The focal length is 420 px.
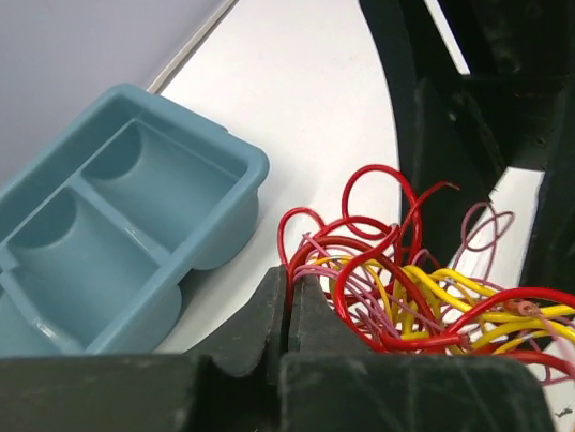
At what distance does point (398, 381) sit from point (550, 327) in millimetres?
121

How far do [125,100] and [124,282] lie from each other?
23.4 centimetres

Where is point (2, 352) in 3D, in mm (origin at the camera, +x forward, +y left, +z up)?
(472, 315, -151)

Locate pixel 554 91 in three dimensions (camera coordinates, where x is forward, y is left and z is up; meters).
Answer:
(0.144, -0.095, 0.044)

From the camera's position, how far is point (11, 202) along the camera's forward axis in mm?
511

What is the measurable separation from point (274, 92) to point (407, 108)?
459mm

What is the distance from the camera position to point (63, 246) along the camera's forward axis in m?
0.55

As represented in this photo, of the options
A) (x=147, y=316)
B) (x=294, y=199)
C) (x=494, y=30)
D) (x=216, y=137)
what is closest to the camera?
(x=494, y=30)

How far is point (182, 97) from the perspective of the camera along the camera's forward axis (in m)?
0.66

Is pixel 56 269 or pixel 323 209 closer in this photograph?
pixel 323 209

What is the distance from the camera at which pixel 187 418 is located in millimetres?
39

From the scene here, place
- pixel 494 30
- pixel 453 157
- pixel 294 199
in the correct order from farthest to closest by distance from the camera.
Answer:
pixel 294 199
pixel 453 157
pixel 494 30

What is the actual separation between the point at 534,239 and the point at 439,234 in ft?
0.15

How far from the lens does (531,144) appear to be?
0.546ft

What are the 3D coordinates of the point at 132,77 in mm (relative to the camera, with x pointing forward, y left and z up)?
(684, 246, 219)

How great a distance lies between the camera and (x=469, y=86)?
0.530 feet

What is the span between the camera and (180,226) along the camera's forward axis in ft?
1.64

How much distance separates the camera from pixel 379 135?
0.49m

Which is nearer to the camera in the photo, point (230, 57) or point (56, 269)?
point (56, 269)

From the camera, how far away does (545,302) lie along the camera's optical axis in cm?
12.8

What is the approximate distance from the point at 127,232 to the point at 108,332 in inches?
4.64

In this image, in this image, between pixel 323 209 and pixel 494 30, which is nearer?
pixel 494 30

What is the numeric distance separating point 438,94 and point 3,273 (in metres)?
0.48
